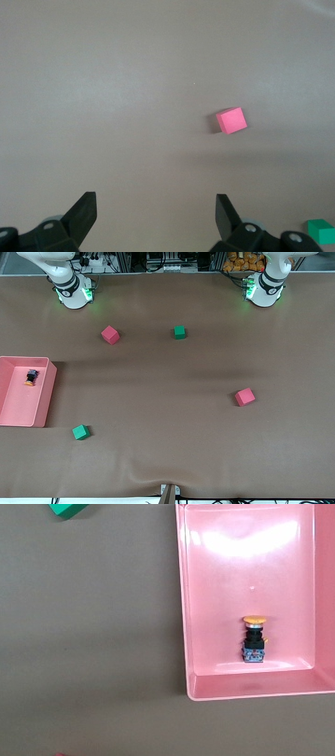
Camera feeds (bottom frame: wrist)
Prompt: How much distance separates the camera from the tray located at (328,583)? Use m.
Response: 0.561 meters or so.

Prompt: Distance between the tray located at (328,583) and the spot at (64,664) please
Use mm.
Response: Close to 477 millimeters.

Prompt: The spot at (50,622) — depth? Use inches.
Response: It's roughly 25.8 inches from the lens.

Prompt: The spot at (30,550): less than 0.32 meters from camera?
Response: no

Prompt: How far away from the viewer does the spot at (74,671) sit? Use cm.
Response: About 66.8 centimeters.

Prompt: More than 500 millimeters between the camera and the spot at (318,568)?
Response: yes

